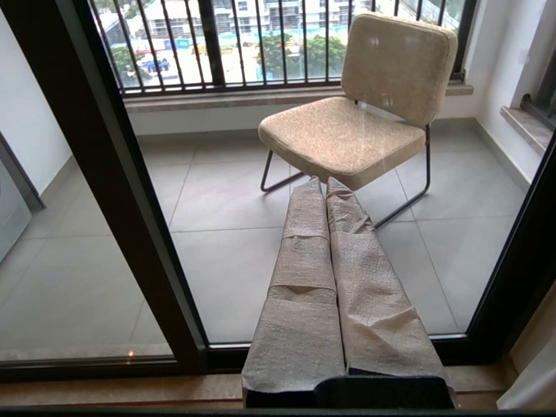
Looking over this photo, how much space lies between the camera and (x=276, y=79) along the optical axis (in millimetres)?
2145

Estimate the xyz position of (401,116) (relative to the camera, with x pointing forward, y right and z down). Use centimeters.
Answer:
(158.3, 52.2, -38.6)

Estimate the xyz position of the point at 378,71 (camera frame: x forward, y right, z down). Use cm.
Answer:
(160.5, 42.9, -57.9)

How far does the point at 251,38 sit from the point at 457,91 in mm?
1150

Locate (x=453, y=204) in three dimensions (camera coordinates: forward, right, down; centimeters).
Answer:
(166.7, 78.5, -1.5)

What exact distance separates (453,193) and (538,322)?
91.2 centimetres

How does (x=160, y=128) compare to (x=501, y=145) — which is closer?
(x=501, y=145)

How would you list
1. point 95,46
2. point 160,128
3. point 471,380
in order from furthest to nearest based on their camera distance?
point 160,128
point 471,380
point 95,46

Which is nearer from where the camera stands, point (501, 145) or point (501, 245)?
point (501, 245)

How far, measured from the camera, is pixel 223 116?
217.6cm

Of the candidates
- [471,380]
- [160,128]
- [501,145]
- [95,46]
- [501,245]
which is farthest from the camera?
[160,128]

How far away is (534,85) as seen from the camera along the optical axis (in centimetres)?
166.5

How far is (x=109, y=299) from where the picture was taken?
4.930 feet

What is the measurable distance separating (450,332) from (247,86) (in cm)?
163.4

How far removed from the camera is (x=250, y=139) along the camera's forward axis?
2183mm

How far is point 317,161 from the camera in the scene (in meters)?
1.411

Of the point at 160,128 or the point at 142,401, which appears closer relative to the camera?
the point at 142,401

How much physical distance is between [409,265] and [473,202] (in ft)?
1.566

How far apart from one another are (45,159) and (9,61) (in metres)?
0.465

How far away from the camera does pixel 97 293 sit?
1531 mm

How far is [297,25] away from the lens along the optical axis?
197.0cm

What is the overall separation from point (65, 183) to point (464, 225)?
201.3cm

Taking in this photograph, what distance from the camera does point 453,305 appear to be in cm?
131.6
